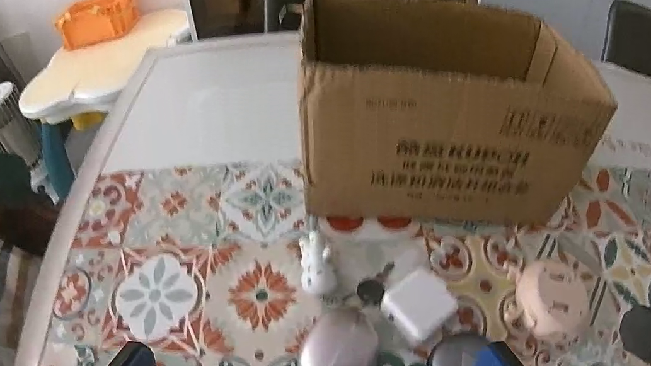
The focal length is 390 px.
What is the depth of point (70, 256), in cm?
32.2
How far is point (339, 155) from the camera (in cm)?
26.7
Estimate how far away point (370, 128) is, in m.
0.243
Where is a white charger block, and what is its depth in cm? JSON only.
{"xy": [419, 305], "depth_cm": 26.0}
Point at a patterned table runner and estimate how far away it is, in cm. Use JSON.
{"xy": [181, 257], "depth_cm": 32.0}
